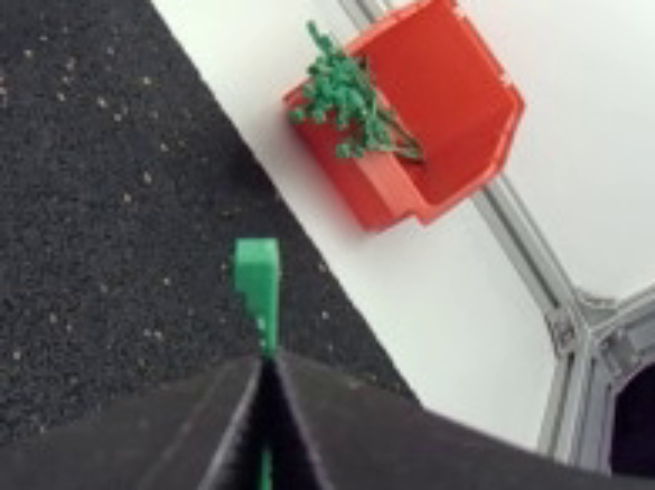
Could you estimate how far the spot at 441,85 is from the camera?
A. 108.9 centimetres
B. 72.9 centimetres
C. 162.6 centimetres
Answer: B
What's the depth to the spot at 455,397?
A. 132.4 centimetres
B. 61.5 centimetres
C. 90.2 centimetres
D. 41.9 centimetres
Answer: B
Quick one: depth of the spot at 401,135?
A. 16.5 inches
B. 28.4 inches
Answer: B
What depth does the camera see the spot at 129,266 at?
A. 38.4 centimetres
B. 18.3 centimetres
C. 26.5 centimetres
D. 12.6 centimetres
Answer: A
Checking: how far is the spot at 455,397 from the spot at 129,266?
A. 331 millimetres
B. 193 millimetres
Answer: A
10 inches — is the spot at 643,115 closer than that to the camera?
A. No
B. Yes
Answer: A
